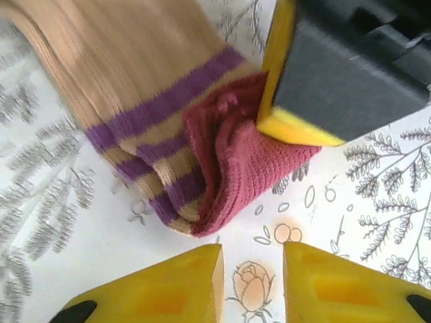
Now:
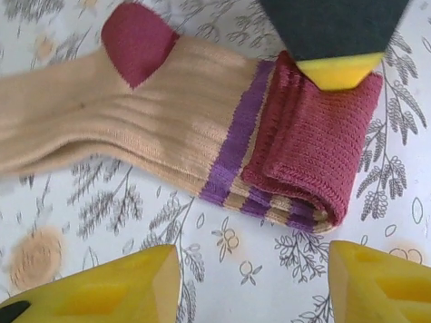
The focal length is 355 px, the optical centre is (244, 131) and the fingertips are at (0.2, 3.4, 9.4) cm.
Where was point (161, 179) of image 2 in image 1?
[59, 89]
